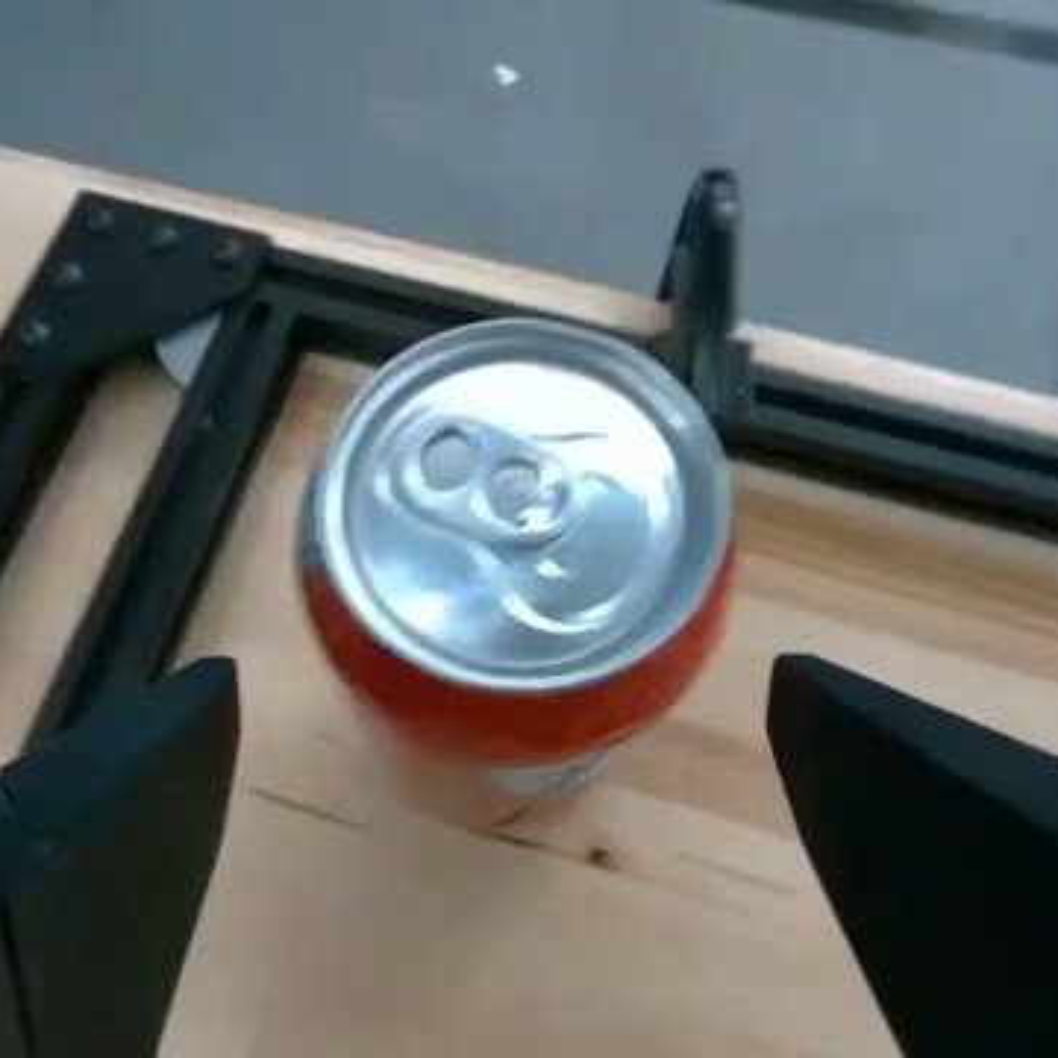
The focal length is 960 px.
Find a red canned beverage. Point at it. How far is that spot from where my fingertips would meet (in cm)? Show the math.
Where the fingertips would meet: at (514, 703), depth ≈ 11.0 cm
Red canned beverage: at (521, 486), depth ≈ 13.0 cm
Forward = object depth − fingertip depth = 13.0 − 11.0 = 2.0 cm
Right of the fingertips ≈ 0.3 cm
Down from the fingertips ≈ -2.6 cm
Straight-line distance = √(forward² + right² + down²) = √(2.0² + 0.3² + (-2.6)²) = 3.3 cm
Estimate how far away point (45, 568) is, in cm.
25.8
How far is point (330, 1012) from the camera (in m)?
0.217
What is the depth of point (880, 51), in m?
1.457
